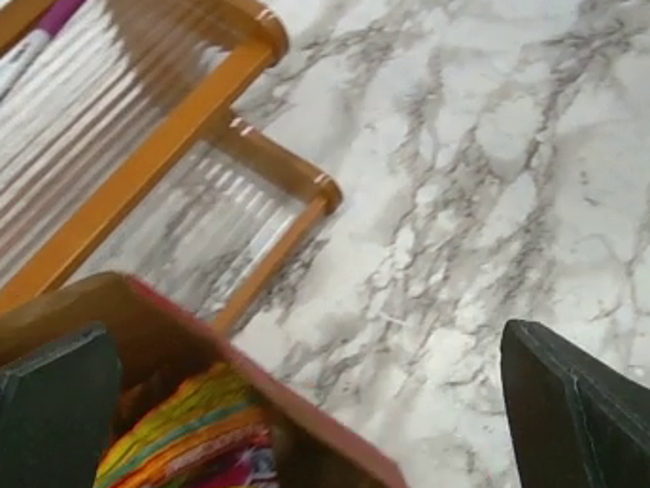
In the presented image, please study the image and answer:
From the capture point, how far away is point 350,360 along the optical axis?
497mm

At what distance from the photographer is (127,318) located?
0.285 m

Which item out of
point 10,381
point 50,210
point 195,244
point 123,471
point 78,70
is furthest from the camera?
point 195,244

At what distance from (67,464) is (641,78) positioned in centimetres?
59.5

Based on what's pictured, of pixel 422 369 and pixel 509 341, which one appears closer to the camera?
pixel 509 341

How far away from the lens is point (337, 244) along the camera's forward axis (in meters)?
0.535

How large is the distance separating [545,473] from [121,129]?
1.056ft

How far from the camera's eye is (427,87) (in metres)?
0.597

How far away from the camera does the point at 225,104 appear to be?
1.311 ft

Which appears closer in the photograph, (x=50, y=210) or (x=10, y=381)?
(x=10, y=381)

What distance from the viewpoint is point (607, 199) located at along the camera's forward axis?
0.552 meters

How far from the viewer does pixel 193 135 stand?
38.8cm

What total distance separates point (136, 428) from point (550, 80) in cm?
45.7

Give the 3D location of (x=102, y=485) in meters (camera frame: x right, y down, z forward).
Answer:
(-0.077, 0.083, 0.257)

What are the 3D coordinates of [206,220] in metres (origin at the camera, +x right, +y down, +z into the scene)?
(-0.086, -0.017, 0.543)

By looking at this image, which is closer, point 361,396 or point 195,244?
point 361,396

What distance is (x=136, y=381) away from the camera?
1.175 ft

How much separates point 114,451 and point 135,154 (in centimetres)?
16.4

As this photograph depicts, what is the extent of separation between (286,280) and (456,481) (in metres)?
0.176

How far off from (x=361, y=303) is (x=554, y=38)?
0.960ft

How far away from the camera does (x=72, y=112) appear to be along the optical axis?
1.298 ft

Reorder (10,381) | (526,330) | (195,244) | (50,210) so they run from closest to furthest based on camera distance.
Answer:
(10,381)
(526,330)
(50,210)
(195,244)

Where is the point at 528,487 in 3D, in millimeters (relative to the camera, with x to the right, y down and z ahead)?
(36, 43, 130)
